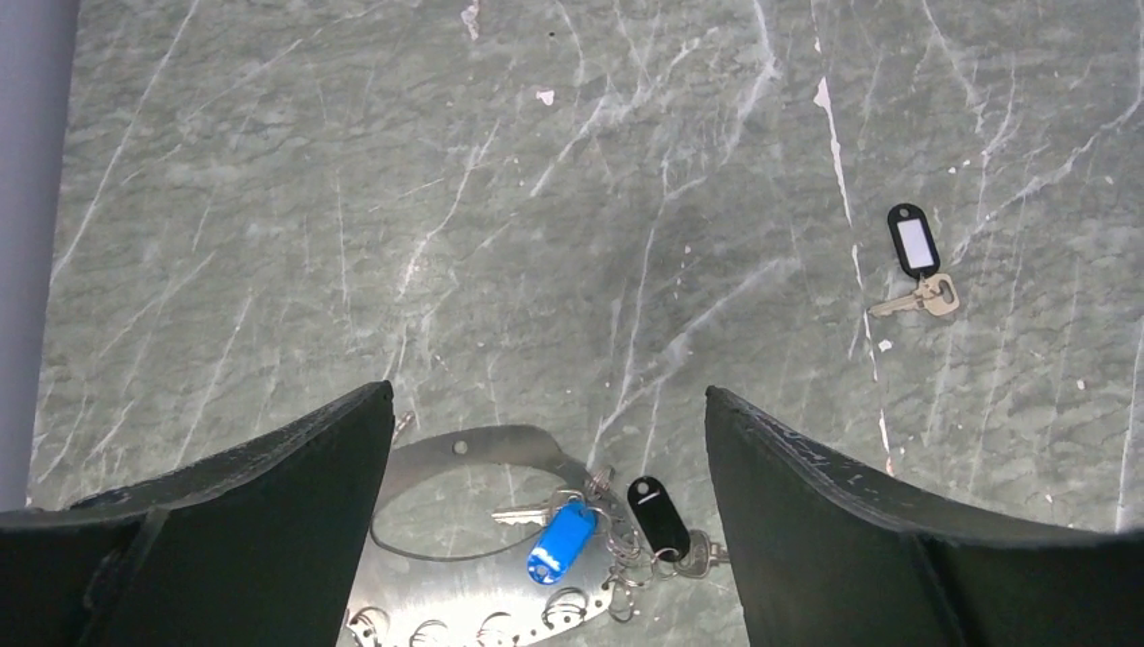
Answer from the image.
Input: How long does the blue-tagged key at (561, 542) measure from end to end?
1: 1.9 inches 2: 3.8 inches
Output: 1
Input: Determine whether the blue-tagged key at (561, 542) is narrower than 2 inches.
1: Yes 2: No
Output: 1
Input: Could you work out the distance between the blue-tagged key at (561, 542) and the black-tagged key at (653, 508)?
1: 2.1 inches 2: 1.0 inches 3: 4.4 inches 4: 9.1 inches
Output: 1
